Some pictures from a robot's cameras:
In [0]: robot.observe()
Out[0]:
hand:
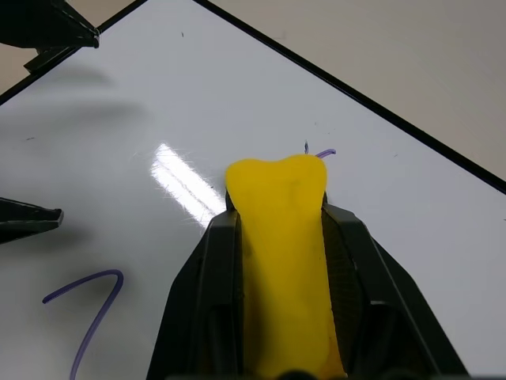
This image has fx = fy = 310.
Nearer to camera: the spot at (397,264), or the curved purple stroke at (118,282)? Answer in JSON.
{"value": "spot at (397,264)"}

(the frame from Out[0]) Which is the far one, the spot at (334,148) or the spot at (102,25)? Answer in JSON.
{"value": "spot at (102,25)"}

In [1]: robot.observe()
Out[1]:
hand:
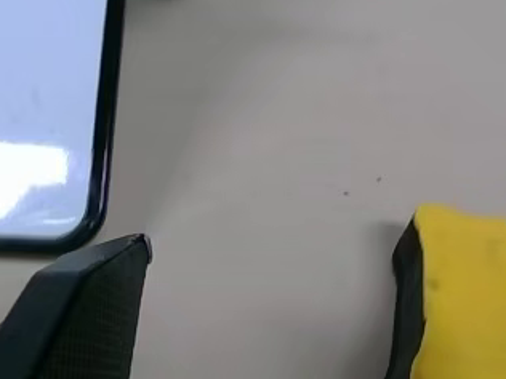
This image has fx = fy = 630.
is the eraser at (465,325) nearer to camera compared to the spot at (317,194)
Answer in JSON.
{"value": true}

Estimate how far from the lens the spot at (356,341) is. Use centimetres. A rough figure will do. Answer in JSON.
{"value_cm": 17}

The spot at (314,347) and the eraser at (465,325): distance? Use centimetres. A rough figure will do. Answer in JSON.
{"value_cm": 4}

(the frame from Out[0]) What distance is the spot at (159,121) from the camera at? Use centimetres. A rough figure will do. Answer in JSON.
{"value_cm": 13}

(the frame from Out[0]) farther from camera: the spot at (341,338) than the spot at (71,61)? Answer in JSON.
{"value": false}

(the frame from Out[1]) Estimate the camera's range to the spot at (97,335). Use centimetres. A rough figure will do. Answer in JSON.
{"value_cm": 8}

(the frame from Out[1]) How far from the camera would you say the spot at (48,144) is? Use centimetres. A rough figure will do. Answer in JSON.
{"value_cm": 18}

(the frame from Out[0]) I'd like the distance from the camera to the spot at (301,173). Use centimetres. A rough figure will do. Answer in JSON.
{"value_cm": 10}

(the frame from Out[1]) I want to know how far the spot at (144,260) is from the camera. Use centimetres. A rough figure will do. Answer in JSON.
{"value_cm": 10}

